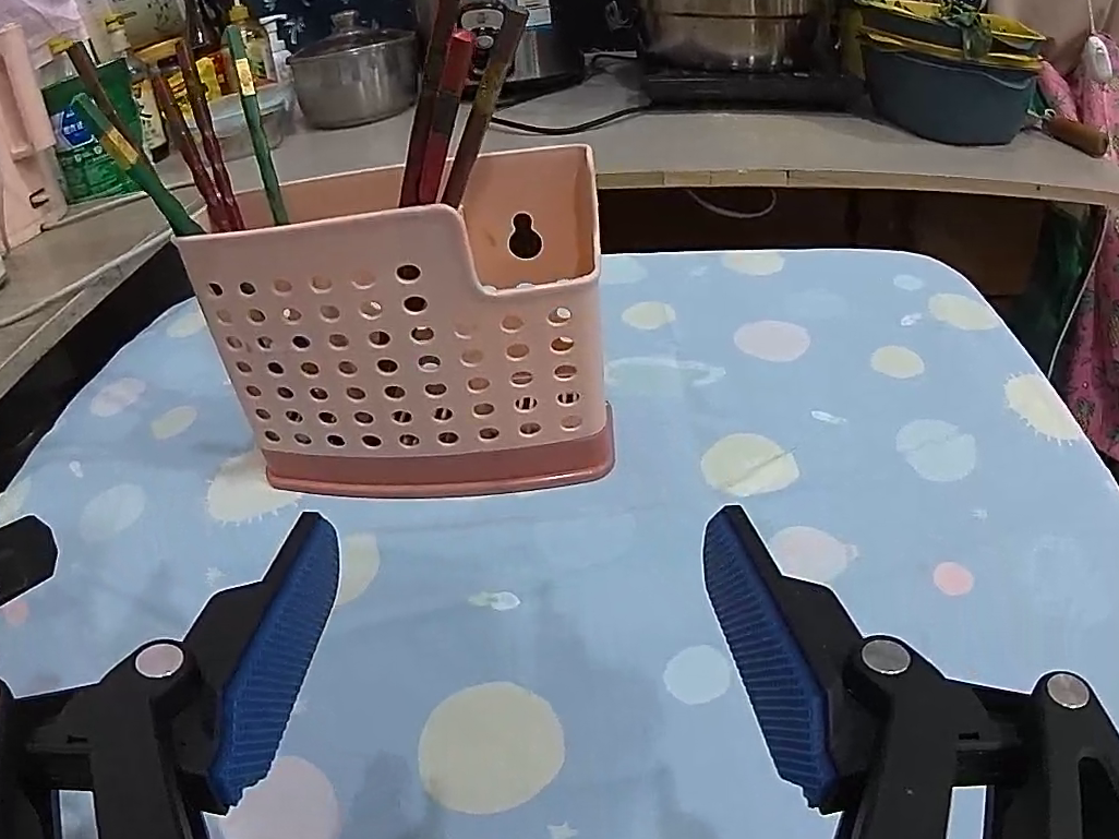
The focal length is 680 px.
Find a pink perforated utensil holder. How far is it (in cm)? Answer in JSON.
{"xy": [399, 352], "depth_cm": 28.7}
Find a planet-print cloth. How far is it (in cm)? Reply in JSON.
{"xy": [520, 815], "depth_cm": 18.9}
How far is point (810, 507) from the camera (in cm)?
28.5
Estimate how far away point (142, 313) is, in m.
0.607
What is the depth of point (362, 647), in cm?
25.4
